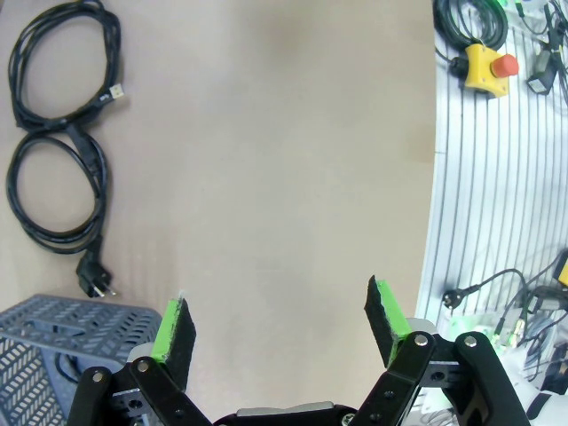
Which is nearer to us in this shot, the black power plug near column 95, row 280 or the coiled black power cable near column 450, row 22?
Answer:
The black power plug.
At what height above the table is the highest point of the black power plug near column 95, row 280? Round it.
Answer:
0.03 meters.
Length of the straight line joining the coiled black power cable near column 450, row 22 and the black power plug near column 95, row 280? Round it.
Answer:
0.64 meters.
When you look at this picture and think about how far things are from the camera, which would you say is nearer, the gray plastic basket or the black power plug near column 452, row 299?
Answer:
The gray plastic basket.
